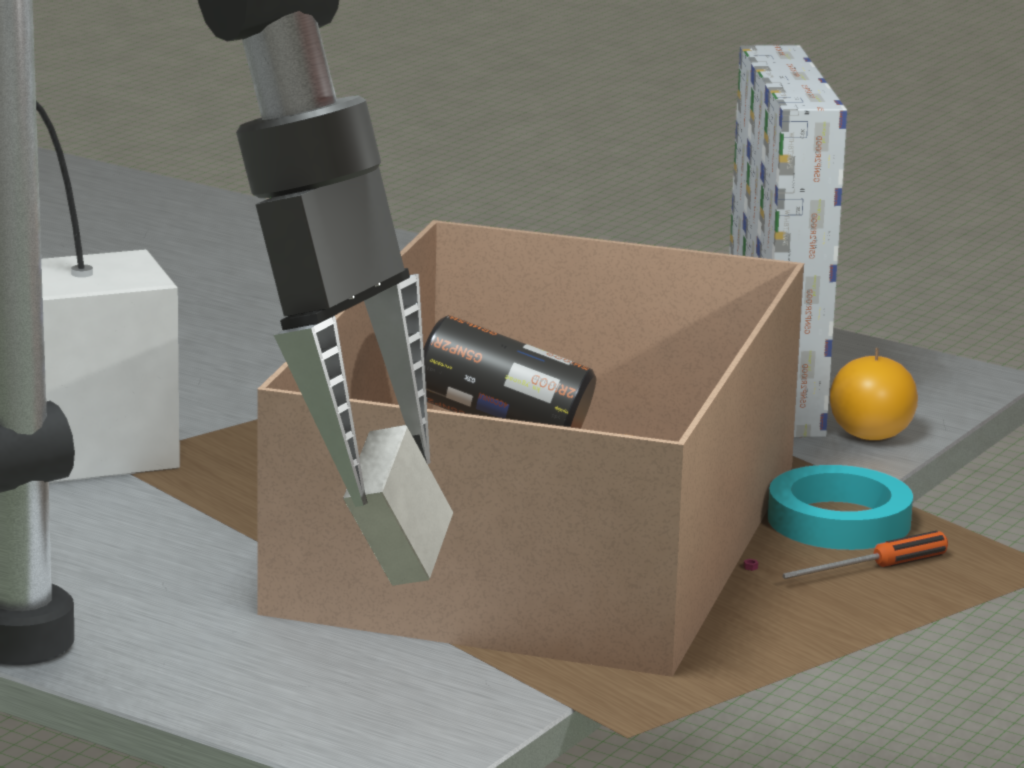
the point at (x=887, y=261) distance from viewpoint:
18 feet.
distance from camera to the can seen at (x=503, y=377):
8 feet.
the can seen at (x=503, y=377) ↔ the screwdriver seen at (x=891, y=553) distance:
1 foot.
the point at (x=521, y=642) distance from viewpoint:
7 feet.
